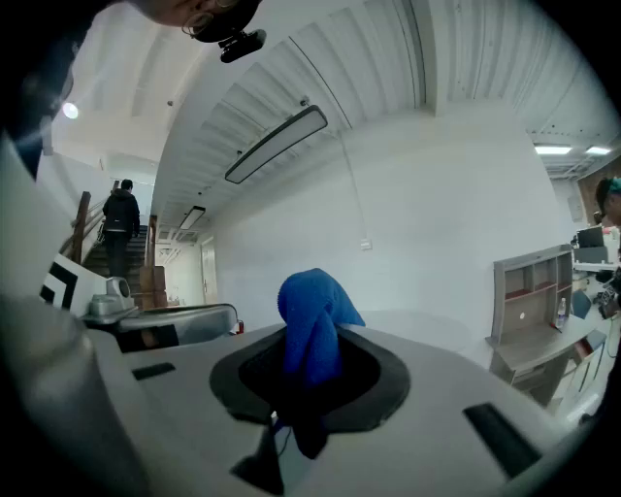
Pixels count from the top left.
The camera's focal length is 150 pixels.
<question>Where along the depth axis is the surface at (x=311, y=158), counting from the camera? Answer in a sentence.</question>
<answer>The surface at (x=311, y=158) is at a depth of 145.2cm.</answer>
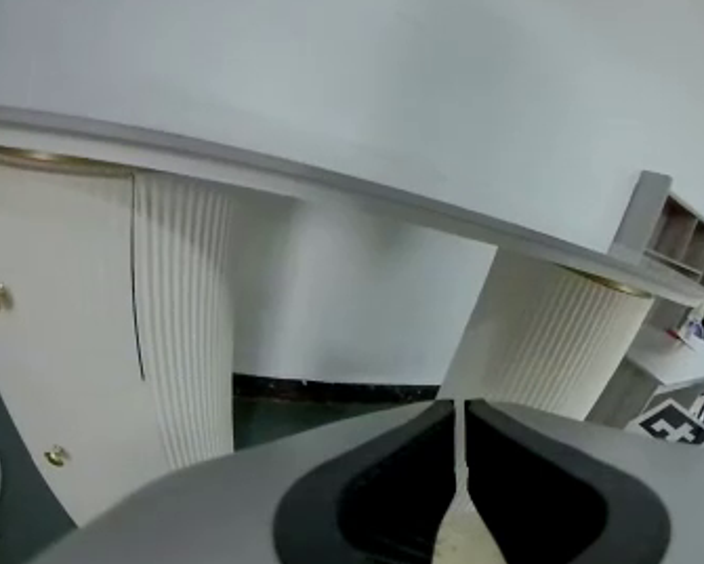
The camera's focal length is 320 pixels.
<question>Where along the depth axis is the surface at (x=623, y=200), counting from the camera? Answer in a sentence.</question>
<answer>The surface at (x=623, y=200) is at a depth of 74.8cm.</answer>
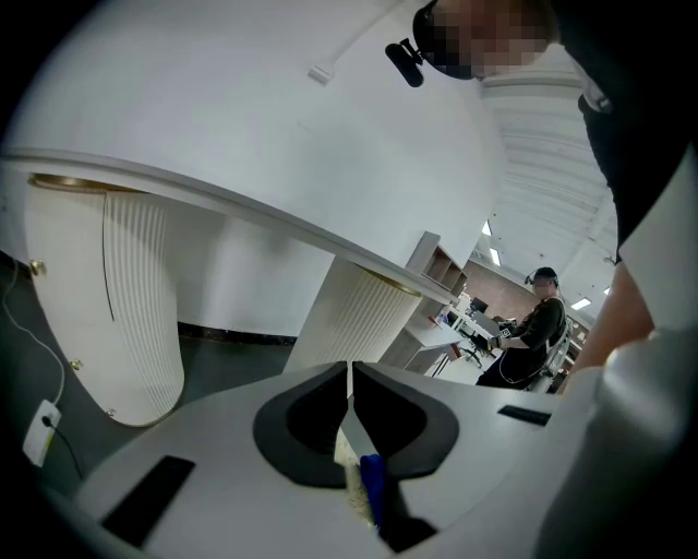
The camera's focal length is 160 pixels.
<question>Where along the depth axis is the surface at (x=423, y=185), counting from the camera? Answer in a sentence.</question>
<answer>The surface at (x=423, y=185) is at a depth of 80.6cm.</answer>
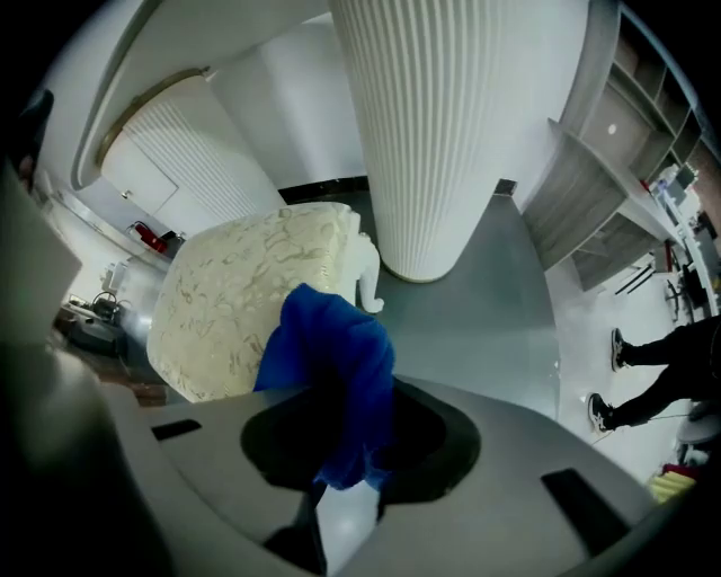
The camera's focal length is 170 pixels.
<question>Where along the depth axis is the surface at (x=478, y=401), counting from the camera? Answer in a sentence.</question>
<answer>The surface at (x=478, y=401) is at a depth of 6.2cm.</answer>
